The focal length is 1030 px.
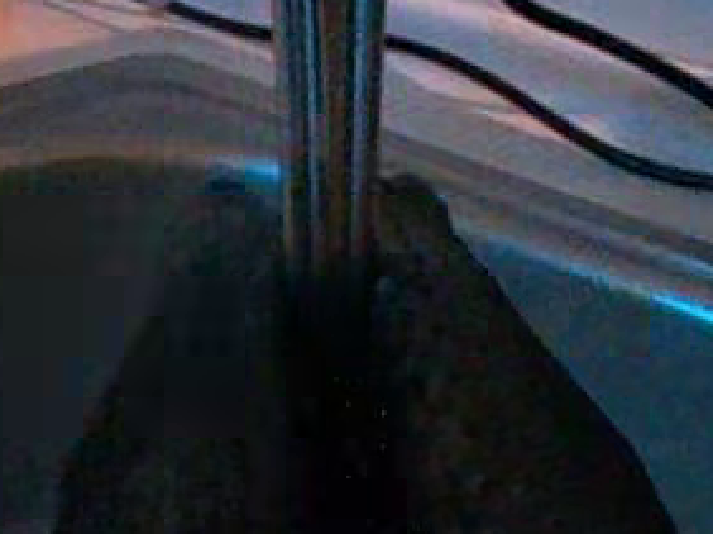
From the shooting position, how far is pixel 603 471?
65 mm

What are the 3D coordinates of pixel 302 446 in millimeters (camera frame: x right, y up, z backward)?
(-4, -11, -65)

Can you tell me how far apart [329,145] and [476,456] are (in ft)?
0.086

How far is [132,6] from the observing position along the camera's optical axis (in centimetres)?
43.1

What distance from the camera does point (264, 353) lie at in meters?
0.070

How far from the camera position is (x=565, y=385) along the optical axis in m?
0.071

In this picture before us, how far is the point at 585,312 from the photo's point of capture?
0.966ft

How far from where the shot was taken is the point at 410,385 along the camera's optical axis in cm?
7.0

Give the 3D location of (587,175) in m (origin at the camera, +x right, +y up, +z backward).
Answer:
(0.075, 0.031, -0.344)

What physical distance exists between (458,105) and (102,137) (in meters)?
0.134

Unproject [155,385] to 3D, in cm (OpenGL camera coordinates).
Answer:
(-1.4, -0.8, -6.8)

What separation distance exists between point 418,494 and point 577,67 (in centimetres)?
31.0

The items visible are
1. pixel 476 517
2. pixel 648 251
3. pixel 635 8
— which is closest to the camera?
pixel 476 517

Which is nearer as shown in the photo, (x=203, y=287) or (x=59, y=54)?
(x=203, y=287)

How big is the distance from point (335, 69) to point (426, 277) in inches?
0.67

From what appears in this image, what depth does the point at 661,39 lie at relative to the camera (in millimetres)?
352

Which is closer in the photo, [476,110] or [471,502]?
[471,502]

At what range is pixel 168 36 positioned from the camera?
0.407 metres

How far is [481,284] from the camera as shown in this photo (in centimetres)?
7.8

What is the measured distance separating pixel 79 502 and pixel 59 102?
0.289 m

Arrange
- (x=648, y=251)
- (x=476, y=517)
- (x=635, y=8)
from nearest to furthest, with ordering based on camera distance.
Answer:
(x=476, y=517), (x=648, y=251), (x=635, y=8)
